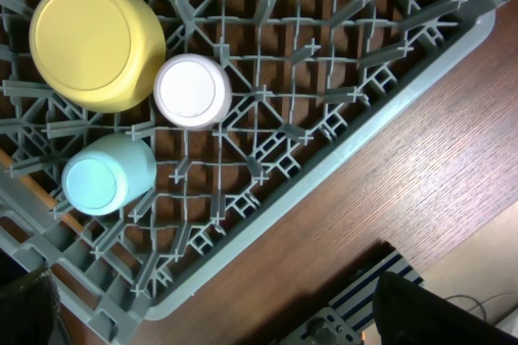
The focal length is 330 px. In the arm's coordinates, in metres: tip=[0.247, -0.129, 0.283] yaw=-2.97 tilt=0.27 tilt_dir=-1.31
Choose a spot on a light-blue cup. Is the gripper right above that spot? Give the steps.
Light-blue cup: at (108, 175)
Spot straight below the gripper: (220, 156)
Error right in the picture ≈ -0.093 m
Error up in the picture ≈ -0.004 m
Picture right, in the arm's axes = (cos(yaw), sin(yaw)) = (cos(-2.97), sin(-2.97)) = (-0.985, -0.171)
Picture up, in the arm's axes = (-sin(yaw), cos(yaw)) = (0.171, -0.985)
Move = error right × picture right + error up × picture up = -0.093 × (-0.985, -0.171) + (-0.004) × (0.171, -0.985) = (0.091, 0.020) m
Goal = tip + move = (0.247, -0.129) + (0.091, 0.020) = (0.338, -0.109) m
Distance to move = √(0.091² + 0.020²) = 0.093 m
Lined up (within 0.02 m)? 0.093 ≥ 0.02, so no
